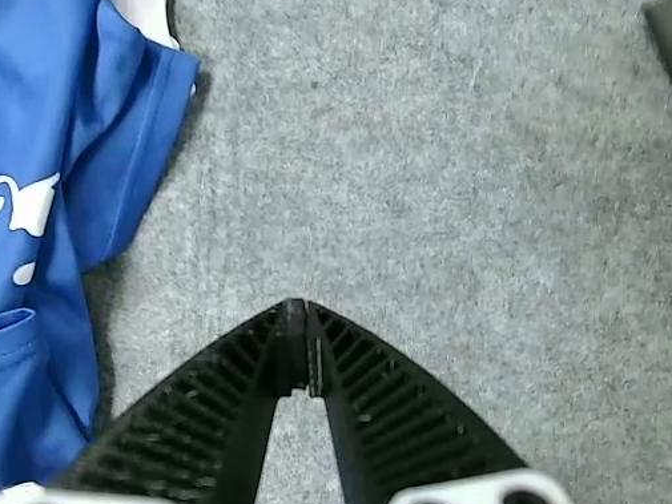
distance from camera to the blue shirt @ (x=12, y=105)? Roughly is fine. around 260 mm
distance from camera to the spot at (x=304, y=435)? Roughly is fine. around 292 mm
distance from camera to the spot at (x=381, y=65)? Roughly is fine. around 293 mm
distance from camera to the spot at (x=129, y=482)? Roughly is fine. around 82 mm
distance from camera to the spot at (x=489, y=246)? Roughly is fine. around 290 mm
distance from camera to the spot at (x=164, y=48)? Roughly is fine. around 281 mm
